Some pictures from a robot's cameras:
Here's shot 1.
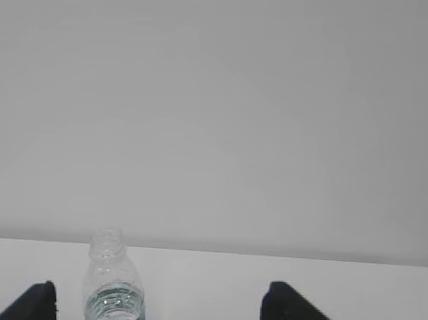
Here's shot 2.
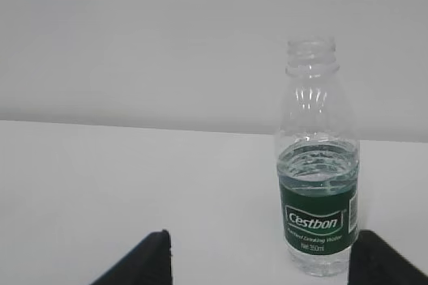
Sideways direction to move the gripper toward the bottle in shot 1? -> left
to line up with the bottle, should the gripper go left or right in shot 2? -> right
